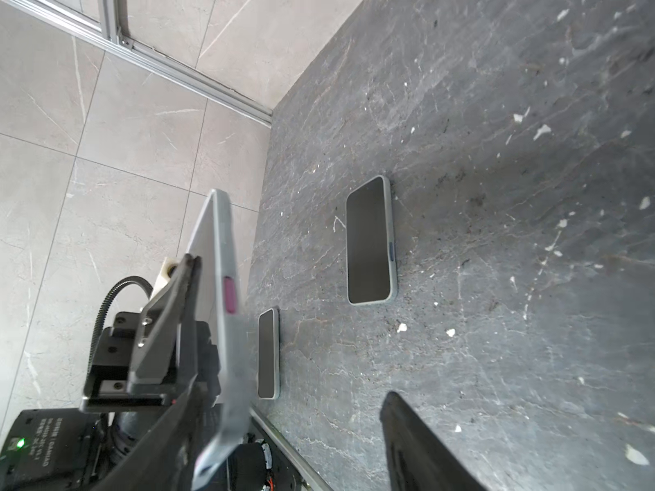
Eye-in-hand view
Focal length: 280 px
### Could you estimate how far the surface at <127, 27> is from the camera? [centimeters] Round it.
It's roughly 59 cm from the lens.

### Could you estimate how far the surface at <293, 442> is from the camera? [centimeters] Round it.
It's roughly 41 cm from the lens.

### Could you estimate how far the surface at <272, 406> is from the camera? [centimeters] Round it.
It's roughly 48 cm from the lens.

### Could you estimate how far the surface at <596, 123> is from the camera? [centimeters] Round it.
It's roughly 22 cm from the lens.

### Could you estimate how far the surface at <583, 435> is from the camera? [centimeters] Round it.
It's roughly 19 cm from the lens.

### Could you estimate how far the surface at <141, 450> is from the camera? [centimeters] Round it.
It's roughly 6 cm from the lens.

